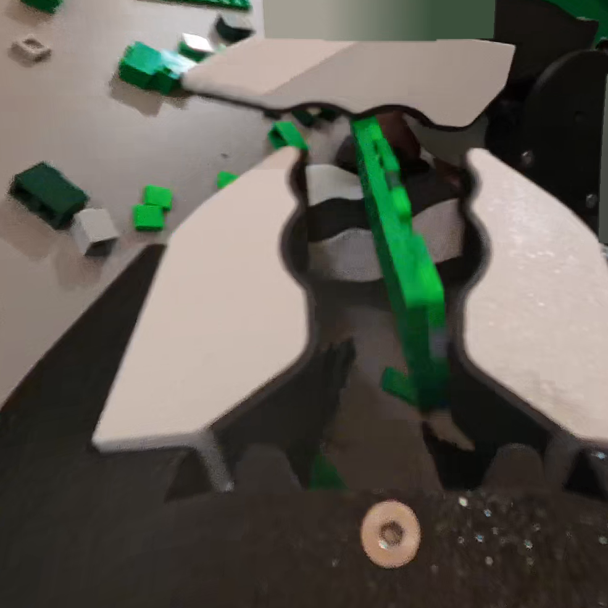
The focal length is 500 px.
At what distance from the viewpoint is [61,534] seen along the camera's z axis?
6.5 centimetres

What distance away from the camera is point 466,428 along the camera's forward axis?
0.078 m

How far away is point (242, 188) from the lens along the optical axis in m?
0.109

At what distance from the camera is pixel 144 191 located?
0.167 metres

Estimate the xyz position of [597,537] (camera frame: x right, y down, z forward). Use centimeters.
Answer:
(3.0, 2.3, 5.2)

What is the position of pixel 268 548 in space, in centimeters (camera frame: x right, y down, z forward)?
(-0.2, 2.3, 5.7)

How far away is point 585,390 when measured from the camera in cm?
6.7

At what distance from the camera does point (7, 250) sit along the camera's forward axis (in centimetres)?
14.2

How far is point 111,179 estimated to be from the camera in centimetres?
16.5

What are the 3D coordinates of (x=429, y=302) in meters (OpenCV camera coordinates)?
(0.022, -0.001, 0.084)

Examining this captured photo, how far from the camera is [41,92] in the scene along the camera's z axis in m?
0.166

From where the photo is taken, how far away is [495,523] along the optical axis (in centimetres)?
5.4

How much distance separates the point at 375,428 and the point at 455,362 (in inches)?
4.14
